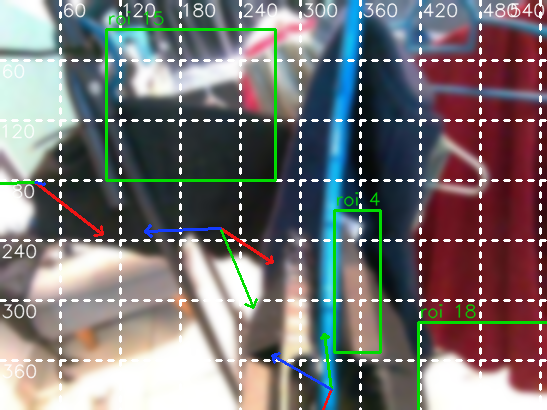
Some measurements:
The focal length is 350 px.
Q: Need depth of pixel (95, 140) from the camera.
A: 32.3 cm.
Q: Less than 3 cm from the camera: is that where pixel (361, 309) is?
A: No.
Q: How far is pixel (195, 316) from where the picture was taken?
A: 53.0 cm.
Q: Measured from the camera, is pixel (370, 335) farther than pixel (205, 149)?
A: No.
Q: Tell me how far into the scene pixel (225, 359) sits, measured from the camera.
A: 59.7 cm.
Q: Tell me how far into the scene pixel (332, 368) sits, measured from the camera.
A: 6.3 cm.
